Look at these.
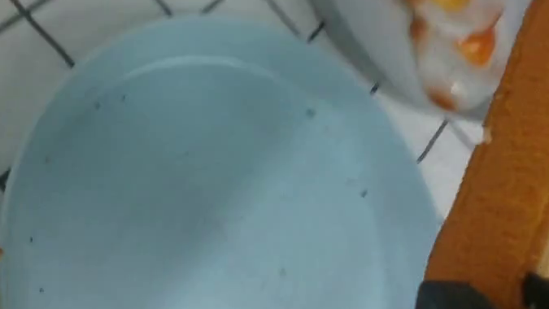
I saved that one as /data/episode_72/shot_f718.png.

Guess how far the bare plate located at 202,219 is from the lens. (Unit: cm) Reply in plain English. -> Around 28.2 centimeters.
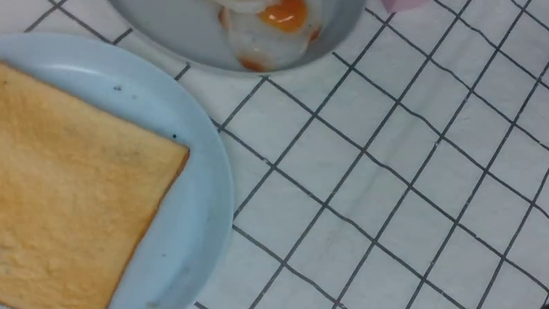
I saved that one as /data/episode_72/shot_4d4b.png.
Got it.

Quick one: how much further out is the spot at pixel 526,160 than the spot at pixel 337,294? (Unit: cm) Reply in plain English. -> Roughly 7.3 centimeters.
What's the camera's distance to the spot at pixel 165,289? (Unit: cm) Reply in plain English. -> It's about 34.5 centimeters away.
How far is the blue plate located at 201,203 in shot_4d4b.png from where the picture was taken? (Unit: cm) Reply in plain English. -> Estimated at 37.0 centimeters.
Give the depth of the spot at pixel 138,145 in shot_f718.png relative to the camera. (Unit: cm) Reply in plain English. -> The camera is 27.2 centimeters from the spot at pixel 138,145 in shot_f718.png.
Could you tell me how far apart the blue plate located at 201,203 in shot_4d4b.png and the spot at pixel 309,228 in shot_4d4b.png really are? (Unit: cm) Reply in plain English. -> I get 6.7 centimeters.
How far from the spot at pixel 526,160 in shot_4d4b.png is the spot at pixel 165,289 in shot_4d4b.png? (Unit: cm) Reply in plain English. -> Approximately 27.2 centimeters.
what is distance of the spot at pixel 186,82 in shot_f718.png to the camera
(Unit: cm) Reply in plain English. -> Its depth is about 29.3 centimeters.
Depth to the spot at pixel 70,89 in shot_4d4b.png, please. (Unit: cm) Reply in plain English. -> 38.2 centimeters from the camera.
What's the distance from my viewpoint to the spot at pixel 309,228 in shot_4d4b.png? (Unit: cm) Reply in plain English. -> 38.2 centimeters.
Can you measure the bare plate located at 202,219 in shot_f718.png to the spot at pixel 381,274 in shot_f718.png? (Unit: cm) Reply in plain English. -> ~9.2 centimeters
